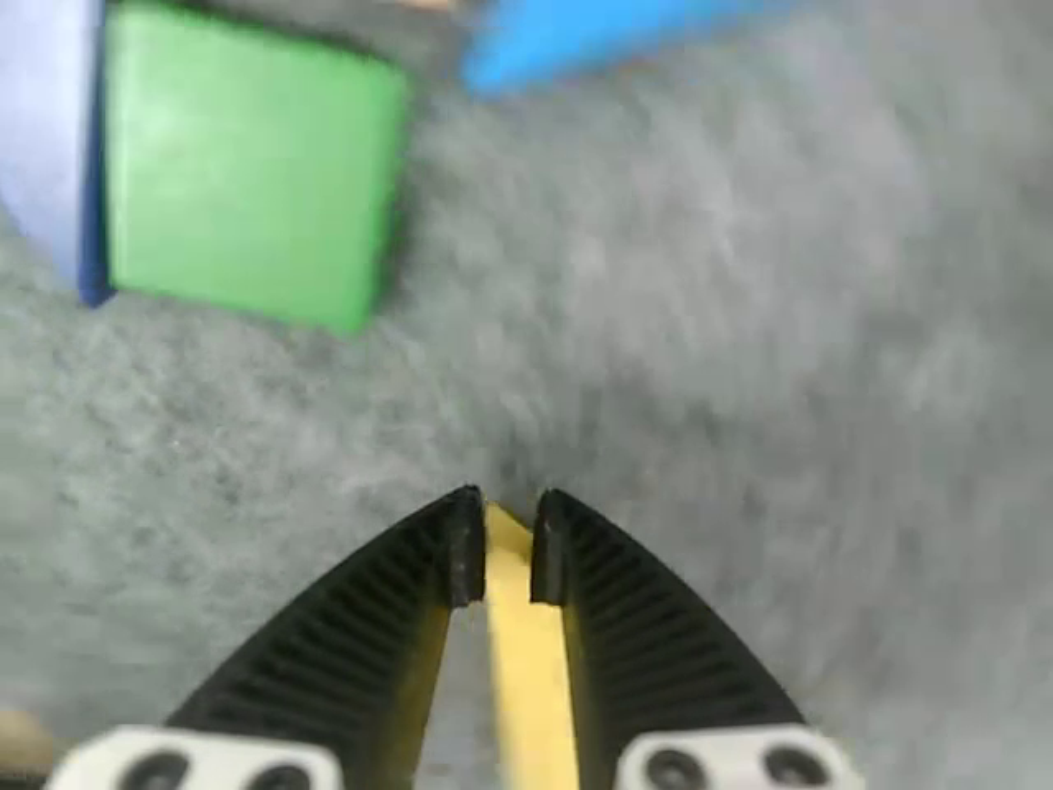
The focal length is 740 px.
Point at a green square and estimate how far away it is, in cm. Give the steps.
Pixel: (249, 165)
Endpoints: (90, 147), (398, 181)
Size in the image = sqrt((398 - 90)^2 + (181 - 147)^2) = 310 px
Physical size ≈ 4.0 cm
Depth = focal length * physical size / size in the image = 740 * 4.0 / 310 = 9.5 cm
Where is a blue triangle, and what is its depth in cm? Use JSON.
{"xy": [593, 33], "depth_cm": 8.9}
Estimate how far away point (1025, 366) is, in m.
0.116
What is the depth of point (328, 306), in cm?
10.6
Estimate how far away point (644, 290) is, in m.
0.112
